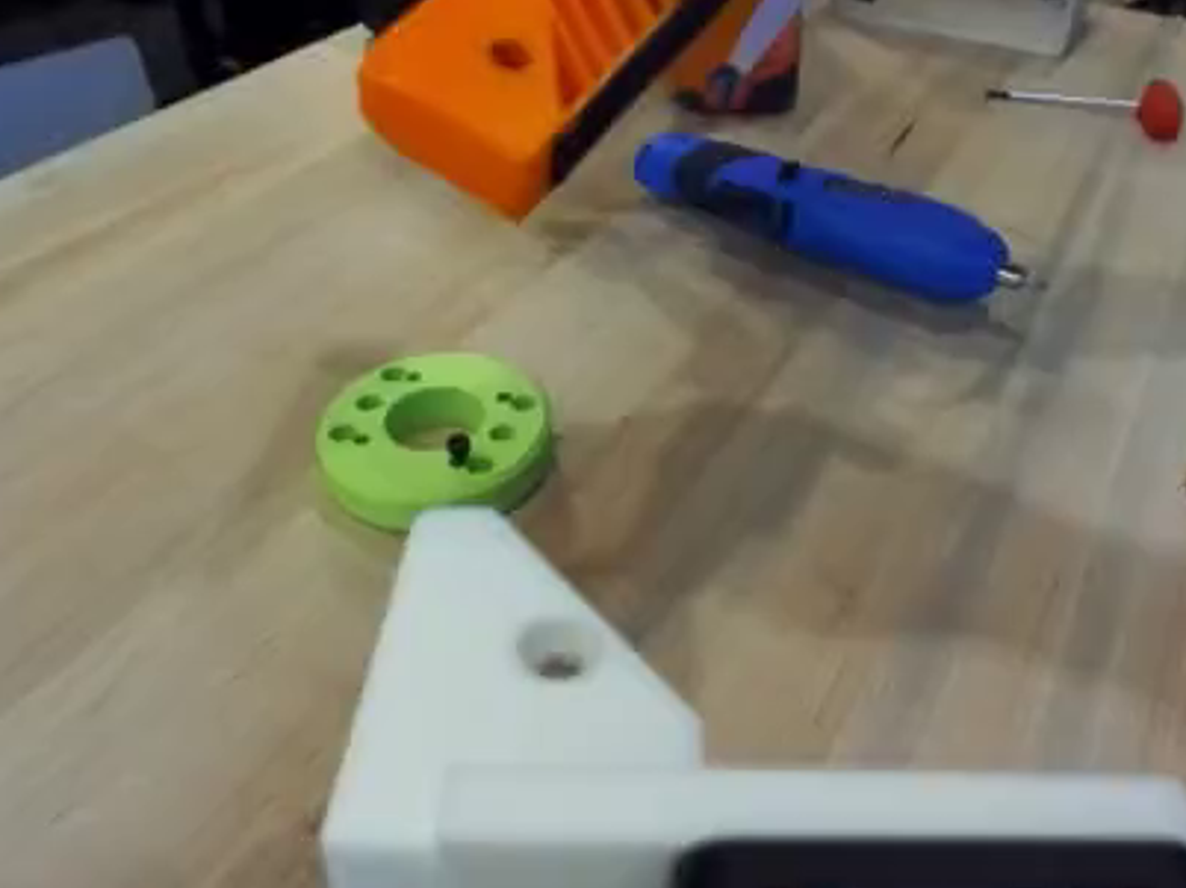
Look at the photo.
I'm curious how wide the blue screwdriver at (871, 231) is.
about 4.3 cm
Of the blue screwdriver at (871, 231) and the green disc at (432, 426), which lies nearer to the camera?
the green disc
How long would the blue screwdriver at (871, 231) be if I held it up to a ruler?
about 21.5 cm
